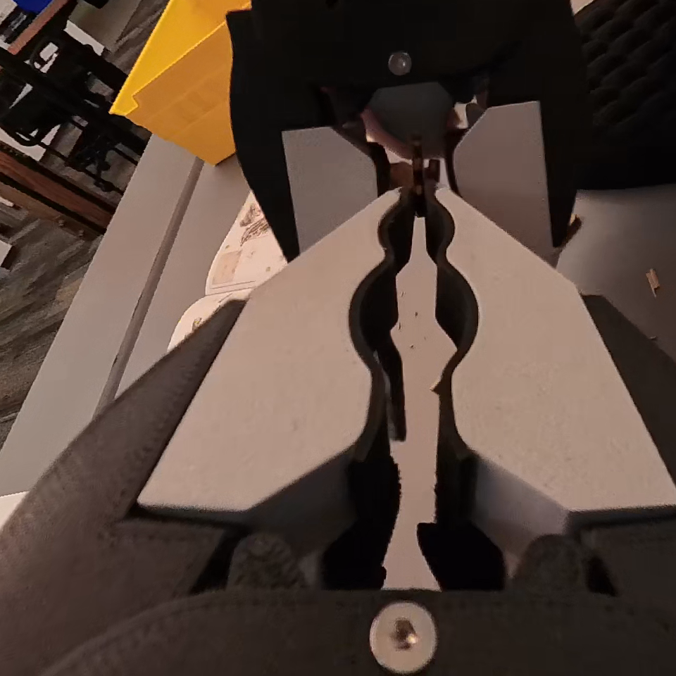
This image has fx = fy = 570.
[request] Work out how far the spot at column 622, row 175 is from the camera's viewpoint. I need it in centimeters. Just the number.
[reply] 22.7
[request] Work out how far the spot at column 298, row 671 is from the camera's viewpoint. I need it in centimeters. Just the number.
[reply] 5.5
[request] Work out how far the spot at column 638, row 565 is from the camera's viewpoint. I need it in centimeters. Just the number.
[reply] 6.0
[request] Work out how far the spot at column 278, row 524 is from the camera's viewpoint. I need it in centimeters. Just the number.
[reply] 7.2
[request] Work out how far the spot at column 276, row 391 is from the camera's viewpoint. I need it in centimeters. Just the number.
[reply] 8.4
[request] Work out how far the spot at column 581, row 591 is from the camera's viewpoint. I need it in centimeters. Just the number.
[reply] 5.9
